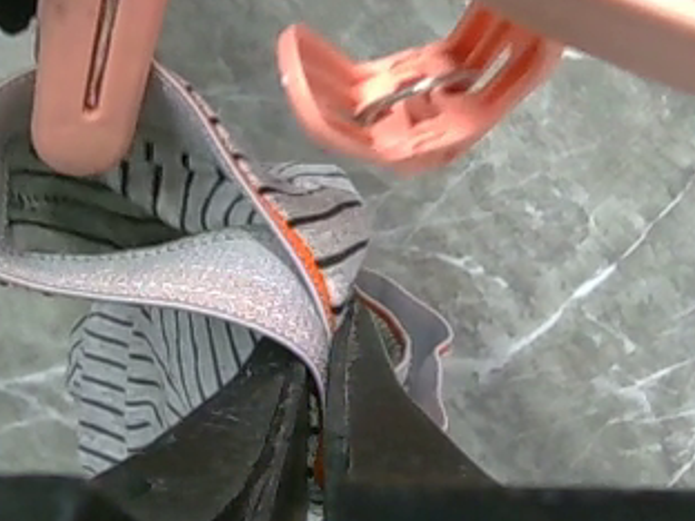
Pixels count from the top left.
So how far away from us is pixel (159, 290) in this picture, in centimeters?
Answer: 12.5cm from the camera.
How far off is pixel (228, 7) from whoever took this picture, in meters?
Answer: Close to 0.469m.
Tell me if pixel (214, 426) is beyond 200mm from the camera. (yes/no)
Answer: no
